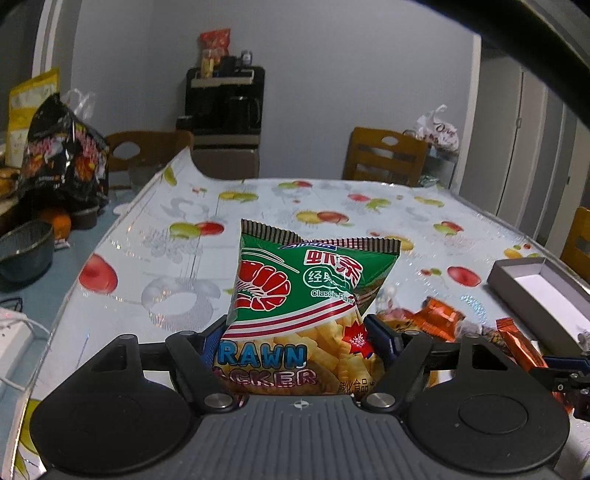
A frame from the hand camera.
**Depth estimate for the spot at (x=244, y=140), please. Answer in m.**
1.094m

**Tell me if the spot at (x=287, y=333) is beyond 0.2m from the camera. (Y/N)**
N

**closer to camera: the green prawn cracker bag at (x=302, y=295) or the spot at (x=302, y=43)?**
the green prawn cracker bag at (x=302, y=295)

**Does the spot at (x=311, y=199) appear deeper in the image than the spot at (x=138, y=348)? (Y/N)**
Y

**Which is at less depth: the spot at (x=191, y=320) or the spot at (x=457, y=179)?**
the spot at (x=191, y=320)

